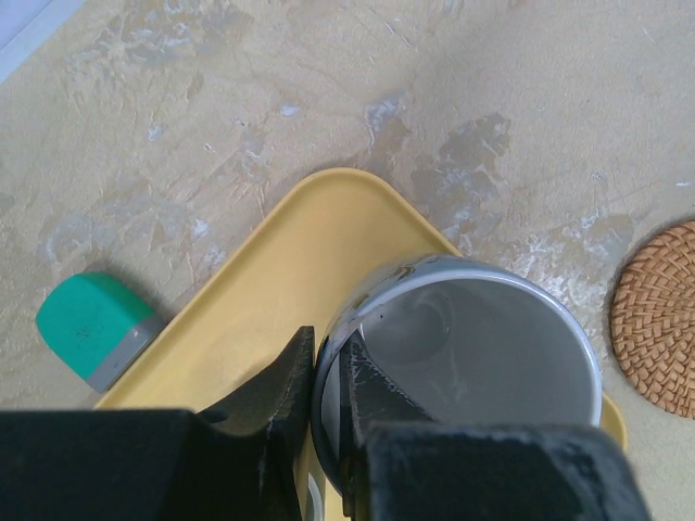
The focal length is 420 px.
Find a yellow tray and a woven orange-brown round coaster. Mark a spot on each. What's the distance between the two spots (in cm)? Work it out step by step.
Yellow tray: pixel (341, 225), depth ≈ 21.7 cm
Woven orange-brown round coaster: pixel (653, 309), depth ≈ 21.6 cm
Offset across the image ≈ 16.7 cm
Depth offset = 21.7 - 21.6 = 0.1 cm
Total distance = sqrt(offset across the image^2 + depth offset^2) = sqrt(16.7^2 + 0.1^2) = 16.7 cm
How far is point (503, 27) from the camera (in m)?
0.210
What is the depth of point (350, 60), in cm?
21.3
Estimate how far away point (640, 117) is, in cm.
21.3
